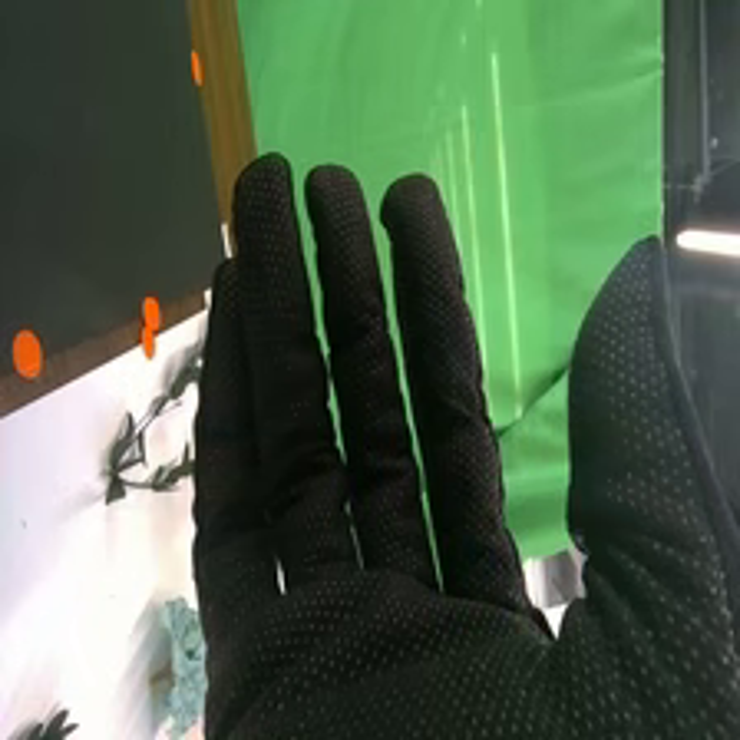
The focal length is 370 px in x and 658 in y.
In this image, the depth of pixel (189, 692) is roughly 23.7 centimetres.
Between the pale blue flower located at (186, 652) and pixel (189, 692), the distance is 1.4 centimetres.
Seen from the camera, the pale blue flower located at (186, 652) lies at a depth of 23.7 centimetres.
